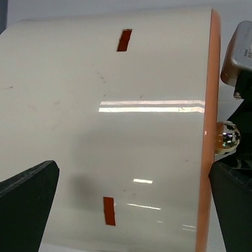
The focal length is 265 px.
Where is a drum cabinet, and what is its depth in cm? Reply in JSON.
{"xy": [92, 126], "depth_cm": 16.3}
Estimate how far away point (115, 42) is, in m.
0.175
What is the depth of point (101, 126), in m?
0.162
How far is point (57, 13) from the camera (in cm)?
46.3
